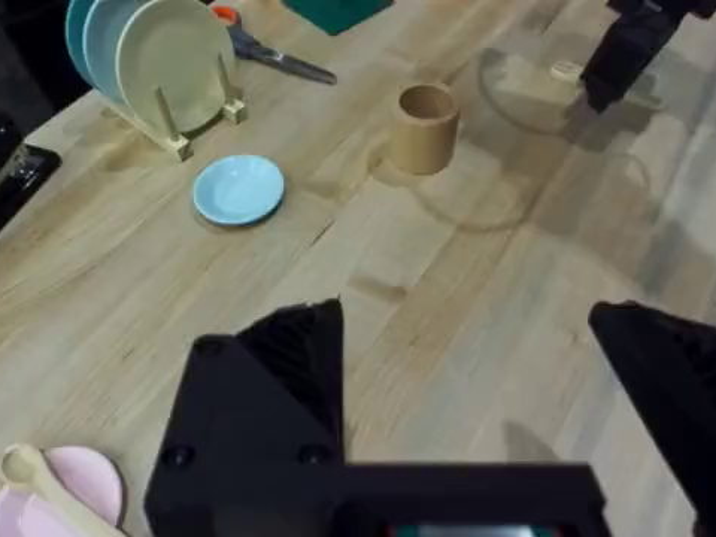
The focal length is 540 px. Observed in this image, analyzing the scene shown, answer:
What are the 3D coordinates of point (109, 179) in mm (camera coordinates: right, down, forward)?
(-227, -81, 491)

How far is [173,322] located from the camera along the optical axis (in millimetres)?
408

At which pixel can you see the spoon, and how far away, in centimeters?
(29, 470), 33.6 centimeters

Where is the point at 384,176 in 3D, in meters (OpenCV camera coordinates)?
(0.023, -0.082, 0.488)

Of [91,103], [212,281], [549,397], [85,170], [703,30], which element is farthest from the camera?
[703,30]

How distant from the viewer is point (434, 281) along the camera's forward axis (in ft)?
1.39

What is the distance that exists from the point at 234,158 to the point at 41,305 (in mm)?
199

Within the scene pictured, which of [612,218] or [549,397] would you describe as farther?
[612,218]

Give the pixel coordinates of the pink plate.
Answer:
(73, 490)

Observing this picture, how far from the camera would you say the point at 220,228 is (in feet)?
1.50

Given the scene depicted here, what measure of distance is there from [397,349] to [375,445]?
0.231 feet

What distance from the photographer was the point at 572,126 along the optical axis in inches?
20.47

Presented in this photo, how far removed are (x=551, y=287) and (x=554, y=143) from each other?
6.23 inches

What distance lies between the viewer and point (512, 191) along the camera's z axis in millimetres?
475

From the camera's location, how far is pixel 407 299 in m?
0.42

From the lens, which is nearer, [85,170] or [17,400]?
[17,400]

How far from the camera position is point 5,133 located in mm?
452

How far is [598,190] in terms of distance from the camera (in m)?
0.47

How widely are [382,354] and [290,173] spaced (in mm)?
196
